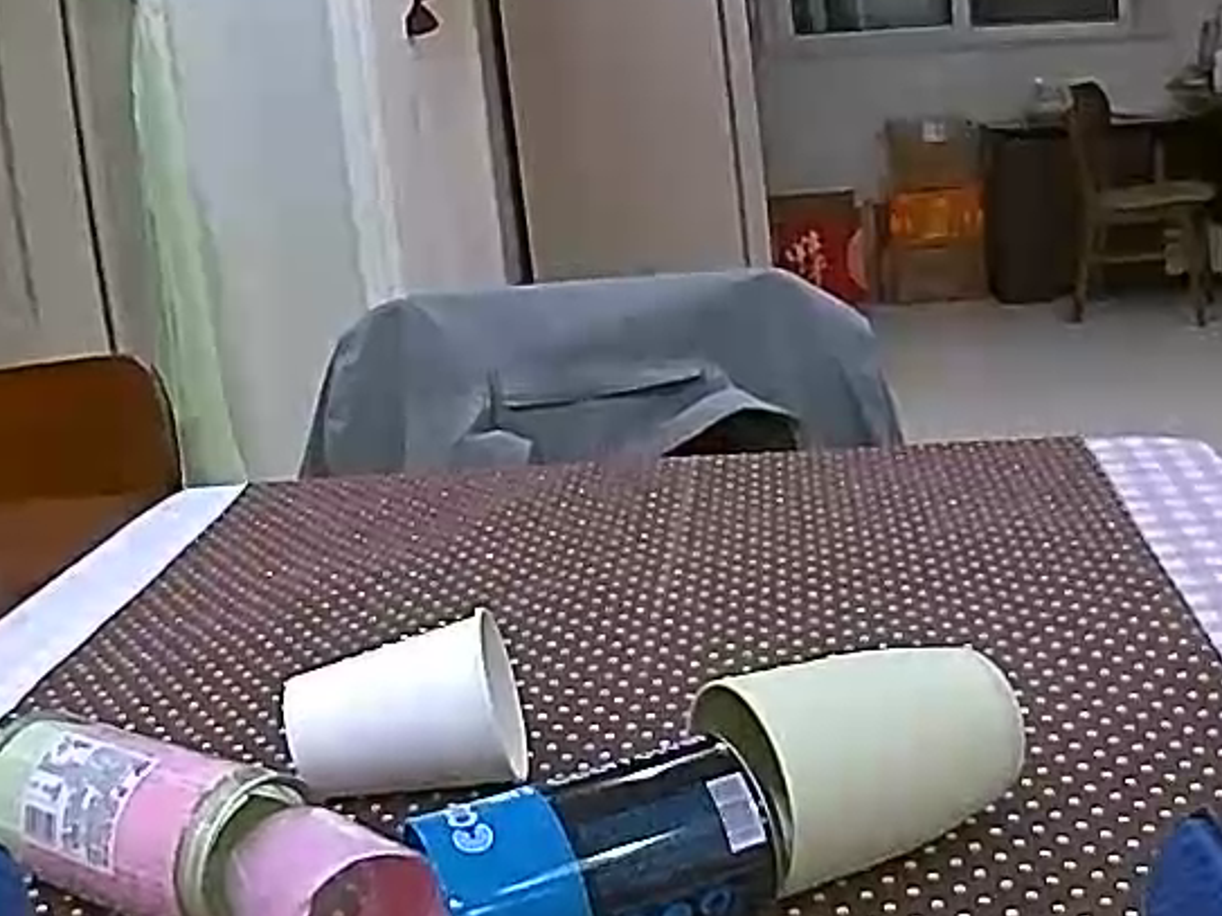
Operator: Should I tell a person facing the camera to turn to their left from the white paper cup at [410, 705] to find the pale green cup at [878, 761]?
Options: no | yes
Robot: yes
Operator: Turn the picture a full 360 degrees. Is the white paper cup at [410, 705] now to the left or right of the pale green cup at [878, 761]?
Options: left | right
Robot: left
